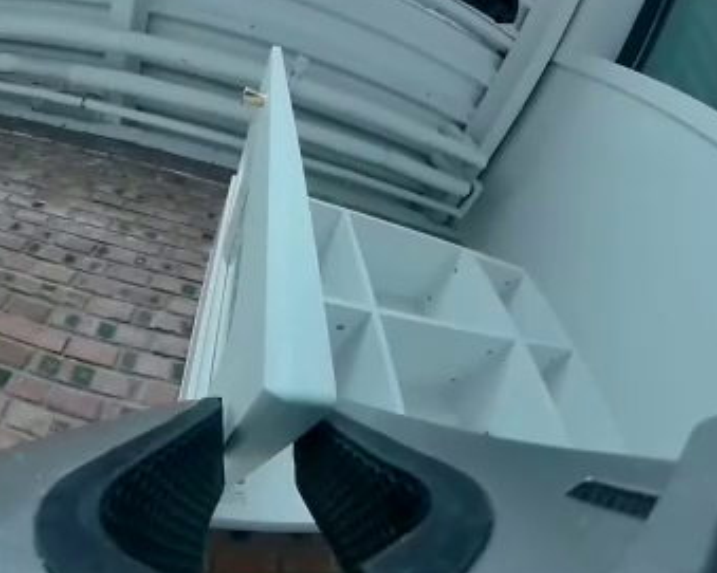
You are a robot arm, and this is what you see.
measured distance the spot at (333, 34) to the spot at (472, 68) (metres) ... 0.80
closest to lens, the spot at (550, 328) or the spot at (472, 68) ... spot at (550, 328)
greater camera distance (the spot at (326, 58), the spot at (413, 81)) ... spot at (413, 81)
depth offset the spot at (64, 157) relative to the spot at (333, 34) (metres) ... -0.48
